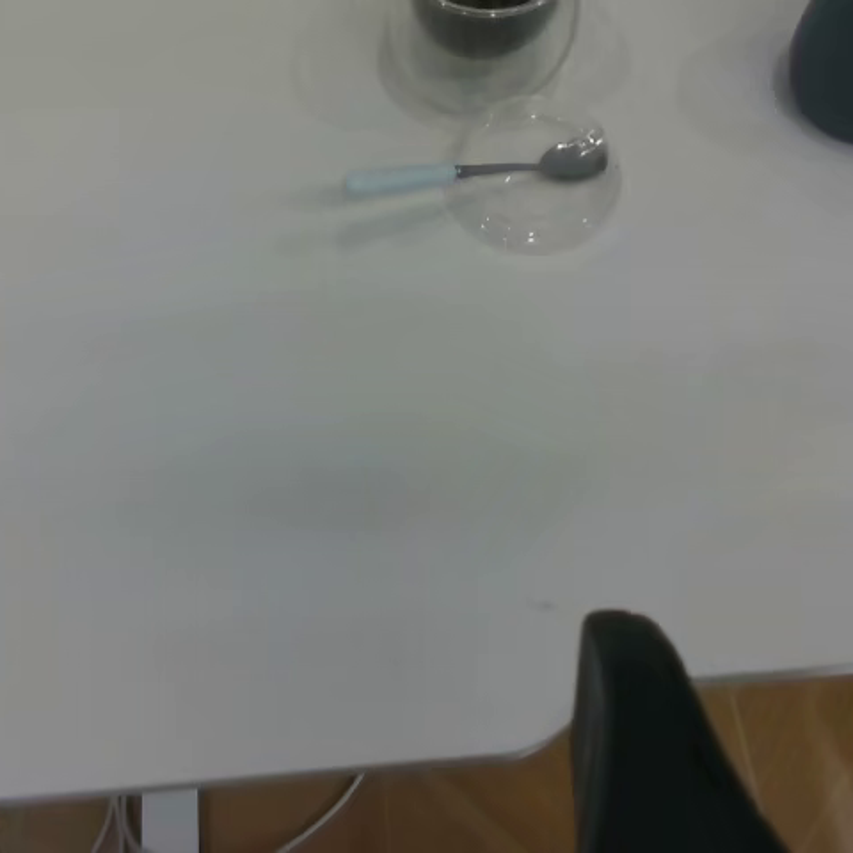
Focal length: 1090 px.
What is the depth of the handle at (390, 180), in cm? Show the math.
Actual size ≈ 5.9 cm
Edges: (345, 185), (456, 174)
Apparent size = √((456 − 345)² + (185 − 174)²) = 112 px
Distance = focal length × actual size / apparent size = 1090 × 5.9 / 112 = 57.4 cm
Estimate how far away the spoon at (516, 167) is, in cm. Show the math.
Actual size ≈ 13.4 cm
Edges: (353, 195), (606, 153)
Apparent size = √((606 − 353)² + (195 − 153)²) = 256 px
Distance = focal length × actual size / apparent size = 1090 × 13.4 / 256 = 57.1 cm
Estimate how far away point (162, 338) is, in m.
0.536
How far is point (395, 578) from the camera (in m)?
0.483
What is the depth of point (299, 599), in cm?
48.0
